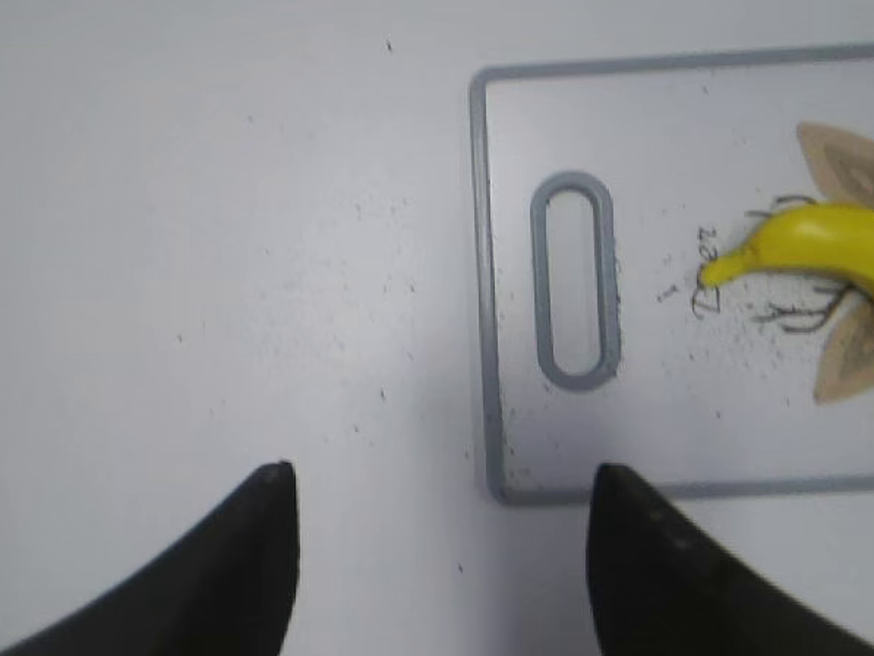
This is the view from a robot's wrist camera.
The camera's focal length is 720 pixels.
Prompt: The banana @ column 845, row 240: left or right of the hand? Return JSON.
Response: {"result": "right"}

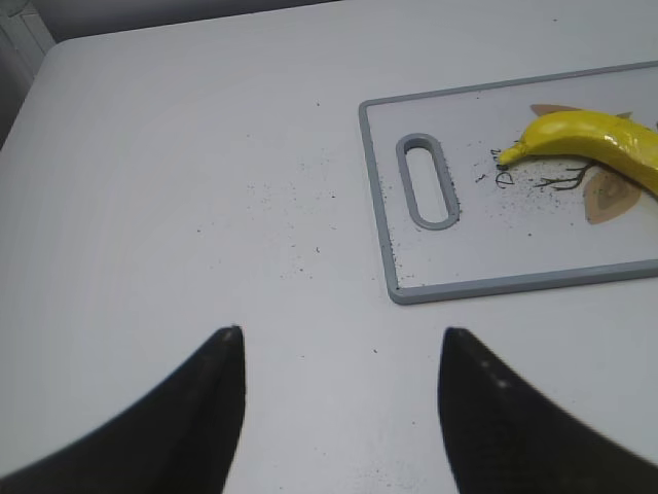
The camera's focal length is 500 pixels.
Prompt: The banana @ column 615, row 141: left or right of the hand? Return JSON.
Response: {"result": "right"}

